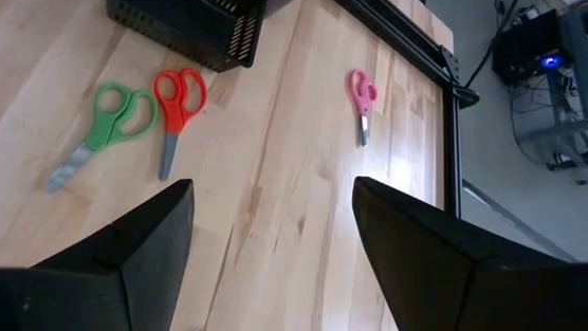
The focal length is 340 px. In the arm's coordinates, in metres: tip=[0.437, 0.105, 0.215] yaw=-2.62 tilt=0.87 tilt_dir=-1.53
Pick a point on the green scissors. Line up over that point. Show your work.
Green scissors: pixel (108, 124)
Spot straight below the gripper: (135, 245)
Offset right in the picture ≈ -0.038 m
Offset up in the picture ≈ 0.100 m
Picture right, in the arm's axes = (cos(yaw), sin(yaw)) = (cos(-2.62), sin(-2.62)) = (-0.867, -0.498)
Picture up, in the arm's axes = (-sin(yaw), cos(yaw)) = (0.498, -0.867)
Move = offset right × picture right + offset up × picture up = -0.038 × (-0.867, -0.498) + 0.100 × (0.498, -0.867) = (0.083, -0.068) m
Goal = tip + move = (0.437, 0.105) + (0.083, -0.068) = (0.520, 0.037) m
Length of the move = √(0.083² + (-0.068)²) = 0.107 m
Already lined up (within 0.02 m)? 0.107 ≥ 0.02, so no
